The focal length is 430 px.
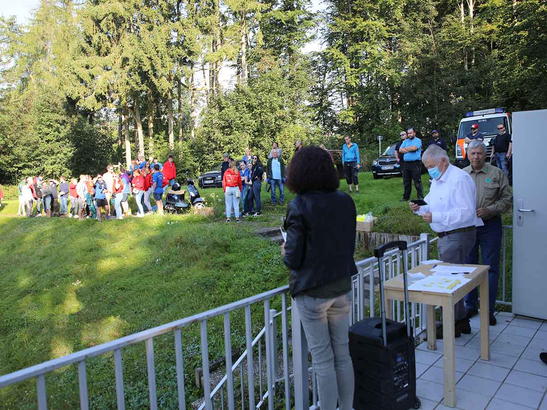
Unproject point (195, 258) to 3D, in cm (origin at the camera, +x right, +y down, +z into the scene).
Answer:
(-193, 132, 1053)

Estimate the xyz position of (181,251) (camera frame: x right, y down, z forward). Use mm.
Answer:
(-2361, 1184, 10930)

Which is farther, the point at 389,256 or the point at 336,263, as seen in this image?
the point at 389,256

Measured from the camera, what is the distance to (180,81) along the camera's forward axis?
29531mm

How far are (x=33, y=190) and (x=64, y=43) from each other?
15801 millimetres

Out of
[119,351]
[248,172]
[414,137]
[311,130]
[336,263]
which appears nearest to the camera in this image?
[119,351]

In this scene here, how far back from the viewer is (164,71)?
27203 millimetres

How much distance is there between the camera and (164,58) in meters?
27.1

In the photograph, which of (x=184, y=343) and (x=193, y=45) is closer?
(x=184, y=343)

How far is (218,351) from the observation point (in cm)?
686

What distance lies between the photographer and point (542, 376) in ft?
12.1

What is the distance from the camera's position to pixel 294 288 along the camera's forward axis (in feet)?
8.77

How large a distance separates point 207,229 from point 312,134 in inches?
747

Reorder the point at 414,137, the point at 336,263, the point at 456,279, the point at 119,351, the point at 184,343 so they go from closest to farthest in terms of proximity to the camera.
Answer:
the point at 119,351 < the point at 336,263 < the point at 456,279 < the point at 184,343 < the point at 414,137

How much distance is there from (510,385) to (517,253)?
189 cm

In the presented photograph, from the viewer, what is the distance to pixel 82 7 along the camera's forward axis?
1133 inches

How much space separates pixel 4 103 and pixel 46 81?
19.1ft

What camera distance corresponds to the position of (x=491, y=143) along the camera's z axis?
1240 centimetres

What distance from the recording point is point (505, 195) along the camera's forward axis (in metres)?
4.84

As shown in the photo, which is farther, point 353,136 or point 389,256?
point 353,136

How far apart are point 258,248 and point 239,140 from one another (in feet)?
56.8

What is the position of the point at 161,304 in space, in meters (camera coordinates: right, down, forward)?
(-2.31, 2.04, 8.80)

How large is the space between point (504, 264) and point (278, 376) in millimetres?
3243
